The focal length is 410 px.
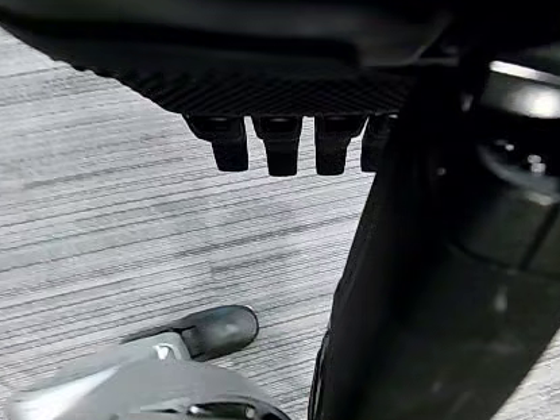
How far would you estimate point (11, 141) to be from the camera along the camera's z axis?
626mm

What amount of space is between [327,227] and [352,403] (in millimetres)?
567

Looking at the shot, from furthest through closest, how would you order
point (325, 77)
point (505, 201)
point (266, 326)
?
point (266, 326), point (325, 77), point (505, 201)

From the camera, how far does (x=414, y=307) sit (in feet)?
0.193

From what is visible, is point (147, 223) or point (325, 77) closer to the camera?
point (325, 77)

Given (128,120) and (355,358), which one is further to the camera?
(128,120)

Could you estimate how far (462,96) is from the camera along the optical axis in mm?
54

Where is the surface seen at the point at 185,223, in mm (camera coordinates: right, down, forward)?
(-139, 21, 623)

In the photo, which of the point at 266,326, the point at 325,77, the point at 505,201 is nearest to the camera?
the point at 505,201

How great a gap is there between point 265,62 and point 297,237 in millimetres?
572

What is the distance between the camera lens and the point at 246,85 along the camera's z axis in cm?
7.9

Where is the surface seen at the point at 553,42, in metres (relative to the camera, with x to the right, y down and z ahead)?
(0.034, -0.021, 0.049)

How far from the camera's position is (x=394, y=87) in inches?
2.73

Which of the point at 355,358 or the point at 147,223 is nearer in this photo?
the point at 355,358

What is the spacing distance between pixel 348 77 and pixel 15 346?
0.664 meters

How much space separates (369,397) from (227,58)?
0.063 m

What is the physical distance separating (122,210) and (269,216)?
0.214m

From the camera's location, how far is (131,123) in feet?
2.111

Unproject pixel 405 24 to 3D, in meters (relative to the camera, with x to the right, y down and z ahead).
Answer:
(0.016, -0.024, 0.053)

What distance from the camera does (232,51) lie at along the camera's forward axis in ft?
0.210

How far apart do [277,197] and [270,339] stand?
0.708ft

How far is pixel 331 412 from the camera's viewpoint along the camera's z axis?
85 mm

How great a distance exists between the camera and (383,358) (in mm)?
67
